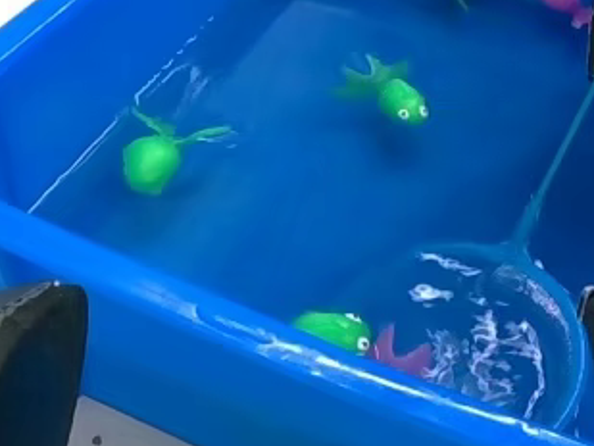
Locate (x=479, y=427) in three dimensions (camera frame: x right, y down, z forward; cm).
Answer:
(3.4, 3.9, 14.1)

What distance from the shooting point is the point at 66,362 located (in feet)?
0.299

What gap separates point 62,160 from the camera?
243mm

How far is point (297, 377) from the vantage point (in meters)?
0.148

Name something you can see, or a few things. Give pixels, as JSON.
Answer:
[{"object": "small blue net", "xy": [487, 345]}]

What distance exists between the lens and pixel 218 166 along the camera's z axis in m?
0.266

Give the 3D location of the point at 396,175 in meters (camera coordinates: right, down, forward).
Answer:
(0.035, -0.016, 0.271)

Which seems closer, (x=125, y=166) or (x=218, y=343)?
(x=218, y=343)

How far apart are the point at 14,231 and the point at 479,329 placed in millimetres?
134

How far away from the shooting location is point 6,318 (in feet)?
0.250

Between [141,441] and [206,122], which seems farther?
[206,122]

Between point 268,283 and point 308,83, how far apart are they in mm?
100

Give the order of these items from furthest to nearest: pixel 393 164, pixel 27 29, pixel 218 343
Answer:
pixel 393 164 → pixel 27 29 → pixel 218 343

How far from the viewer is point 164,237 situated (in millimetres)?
243

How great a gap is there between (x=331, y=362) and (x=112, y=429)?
9.4cm

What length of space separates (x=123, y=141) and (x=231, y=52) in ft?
0.223

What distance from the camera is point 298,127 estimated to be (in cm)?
28.3

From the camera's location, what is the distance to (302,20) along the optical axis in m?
0.330
